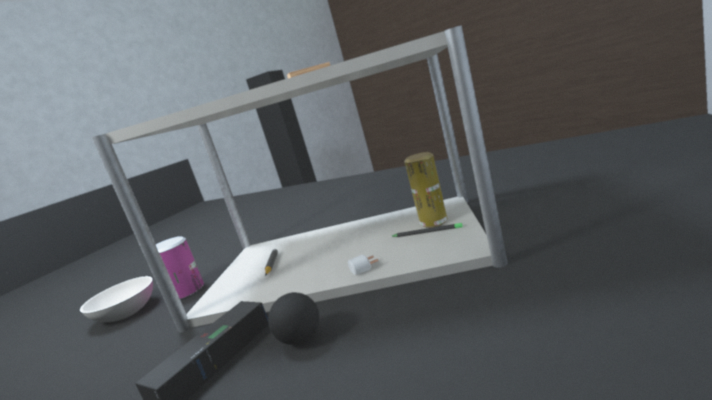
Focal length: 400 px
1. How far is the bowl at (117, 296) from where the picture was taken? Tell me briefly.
That's 83.5 cm.
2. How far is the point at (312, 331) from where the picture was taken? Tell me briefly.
That's 50.7 cm.
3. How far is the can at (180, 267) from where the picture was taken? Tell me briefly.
That's 77.2 cm.
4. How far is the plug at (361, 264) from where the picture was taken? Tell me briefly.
That's 62.8 cm.
